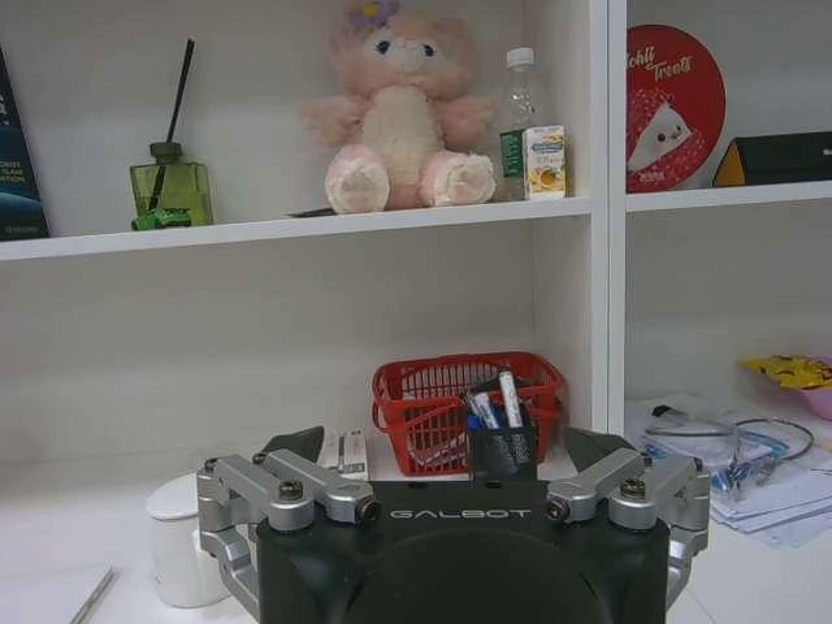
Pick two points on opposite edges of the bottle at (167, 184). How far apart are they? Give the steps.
Physical size: about 9.9 cm
Edges: (132, 188), (209, 181)
Apparent size = sqrt((209 - 132)^2 + (188 - 181)^2) = 77 px
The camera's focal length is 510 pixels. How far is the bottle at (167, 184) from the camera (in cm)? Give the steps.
Depth = focal length * physical size / apparent size = 510 * 9.9 / 77 = 65.6 cm
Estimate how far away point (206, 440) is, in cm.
81.1
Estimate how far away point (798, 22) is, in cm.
74.0
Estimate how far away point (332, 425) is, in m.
0.820
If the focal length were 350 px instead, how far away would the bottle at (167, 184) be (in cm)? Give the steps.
Depth = focal length * physical size / apparent size = 350 * 9.9 / 77 = 45.0 cm
